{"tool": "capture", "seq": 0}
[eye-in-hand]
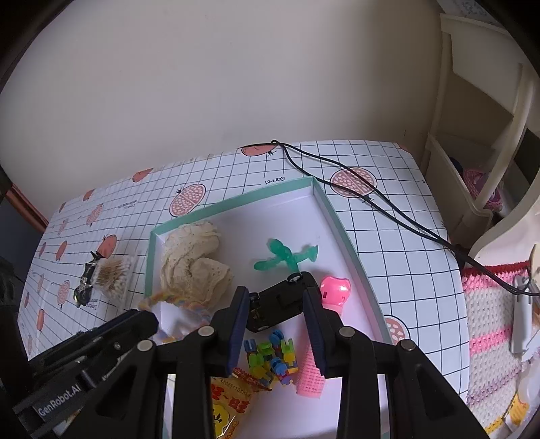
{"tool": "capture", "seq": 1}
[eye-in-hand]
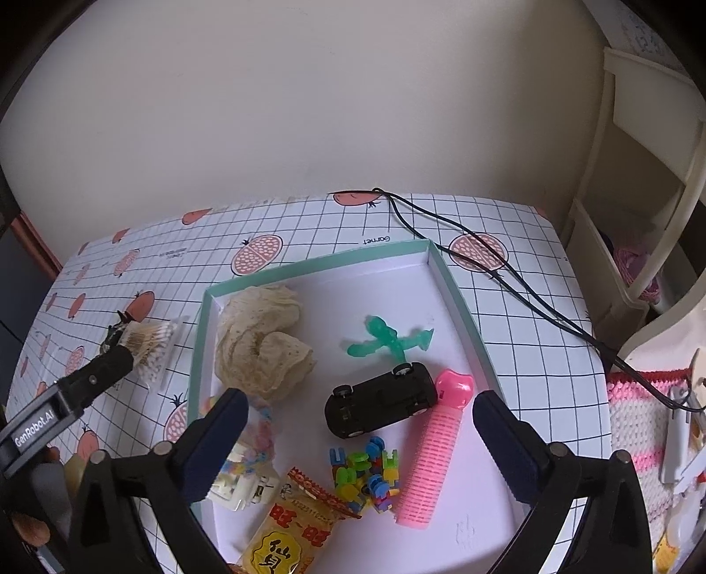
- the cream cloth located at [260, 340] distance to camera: 8 inches.
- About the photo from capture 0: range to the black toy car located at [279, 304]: 7 inches.
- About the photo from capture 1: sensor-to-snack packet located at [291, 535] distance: 5 inches.
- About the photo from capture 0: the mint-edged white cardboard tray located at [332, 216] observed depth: 8 inches.
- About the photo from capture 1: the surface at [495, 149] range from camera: 12 inches.
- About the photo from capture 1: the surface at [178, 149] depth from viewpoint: 13 inches.
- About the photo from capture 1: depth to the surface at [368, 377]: 8 inches.
